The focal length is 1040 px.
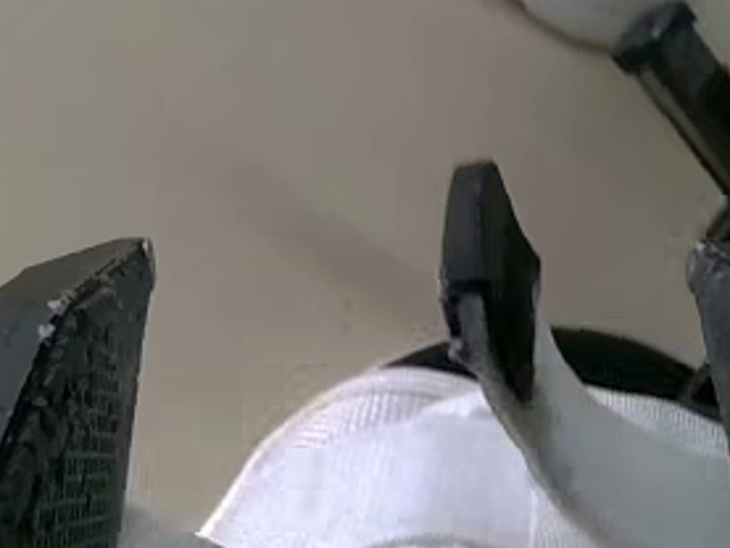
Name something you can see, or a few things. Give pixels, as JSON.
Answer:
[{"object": "raised white strap", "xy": [578, 446]}]

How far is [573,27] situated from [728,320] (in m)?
0.19

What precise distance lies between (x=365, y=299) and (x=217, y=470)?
1.94 inches

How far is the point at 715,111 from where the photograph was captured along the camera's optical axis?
176 millimetres

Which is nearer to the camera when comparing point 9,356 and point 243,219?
point 9,356

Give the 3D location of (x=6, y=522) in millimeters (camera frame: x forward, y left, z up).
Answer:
(64, 22, -15)

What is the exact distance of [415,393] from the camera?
0.17 metres

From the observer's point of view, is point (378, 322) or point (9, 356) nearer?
point (9, 356)

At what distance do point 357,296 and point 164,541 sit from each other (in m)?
0.11

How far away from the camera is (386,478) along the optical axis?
148mm

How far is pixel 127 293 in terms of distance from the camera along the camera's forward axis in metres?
0.09

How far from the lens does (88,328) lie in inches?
3.13

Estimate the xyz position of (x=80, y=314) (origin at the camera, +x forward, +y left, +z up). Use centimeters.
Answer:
(7.8, 2.2, -0.3)

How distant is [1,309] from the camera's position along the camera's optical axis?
0.08m

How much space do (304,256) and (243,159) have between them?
25 millimetres

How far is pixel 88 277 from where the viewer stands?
85mm

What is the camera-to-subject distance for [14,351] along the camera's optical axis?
0.07 metres
